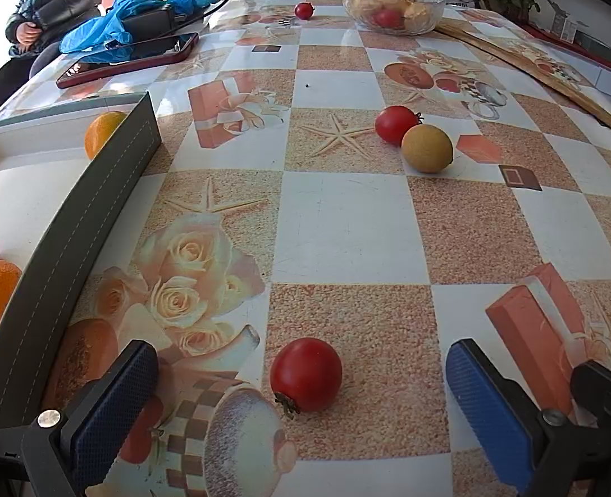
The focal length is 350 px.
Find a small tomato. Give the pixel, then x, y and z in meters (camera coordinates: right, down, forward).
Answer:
(304, 10), at (0.000, -0.287, 0.346)

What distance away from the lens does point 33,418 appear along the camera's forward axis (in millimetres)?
89

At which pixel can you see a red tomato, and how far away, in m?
(305, 374), 0.093 m

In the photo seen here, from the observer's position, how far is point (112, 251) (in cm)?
14.1

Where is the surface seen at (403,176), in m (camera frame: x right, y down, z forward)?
(0.050, -0.037, 0.170)

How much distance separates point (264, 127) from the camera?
197 mm

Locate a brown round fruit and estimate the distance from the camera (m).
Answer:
[426,148], 0.158 m

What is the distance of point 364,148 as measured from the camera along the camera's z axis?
18.4cm

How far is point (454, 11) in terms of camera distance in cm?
43.5

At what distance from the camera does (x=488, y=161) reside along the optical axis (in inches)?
7.12

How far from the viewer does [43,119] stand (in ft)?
0.59

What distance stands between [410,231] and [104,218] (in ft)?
0.46

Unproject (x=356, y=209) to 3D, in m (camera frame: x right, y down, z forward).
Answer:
(0.023, -0.018, 0.156)

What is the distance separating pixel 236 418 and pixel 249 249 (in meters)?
0.07

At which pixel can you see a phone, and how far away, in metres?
(130, 54), 0.297 metres

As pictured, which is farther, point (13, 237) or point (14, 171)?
point (14, 171)

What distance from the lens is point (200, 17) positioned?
1.120ft

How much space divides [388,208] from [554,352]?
0.10 meters

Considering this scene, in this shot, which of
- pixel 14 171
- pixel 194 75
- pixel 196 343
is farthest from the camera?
pixel 194 75

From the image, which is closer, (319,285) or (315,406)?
(315,406)

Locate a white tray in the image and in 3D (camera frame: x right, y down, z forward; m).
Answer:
(29, 161), at (-0.205, -0.065, 0.190)

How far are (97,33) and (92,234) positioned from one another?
0.38 m
